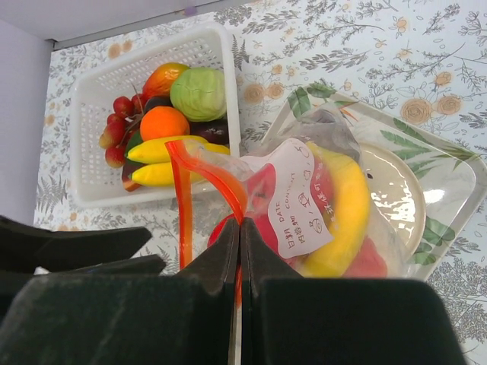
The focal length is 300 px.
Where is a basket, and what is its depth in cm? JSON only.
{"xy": [202, 46], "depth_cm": 49.5}
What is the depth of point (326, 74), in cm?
48.7
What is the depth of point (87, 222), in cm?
68.1
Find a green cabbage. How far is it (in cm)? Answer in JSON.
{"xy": [198, 89], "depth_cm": 44.9}
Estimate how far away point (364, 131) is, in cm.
45.0
